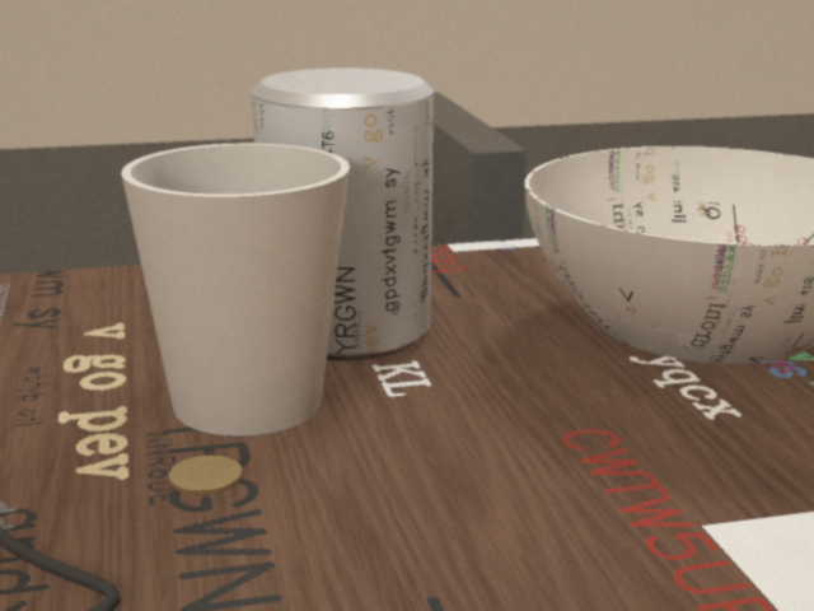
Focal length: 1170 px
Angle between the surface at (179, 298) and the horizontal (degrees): 83
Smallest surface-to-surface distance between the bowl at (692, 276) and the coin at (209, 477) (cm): 16.4
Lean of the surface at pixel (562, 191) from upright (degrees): 16
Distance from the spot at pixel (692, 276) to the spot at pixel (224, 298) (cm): 17.6
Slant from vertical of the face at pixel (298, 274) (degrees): 8
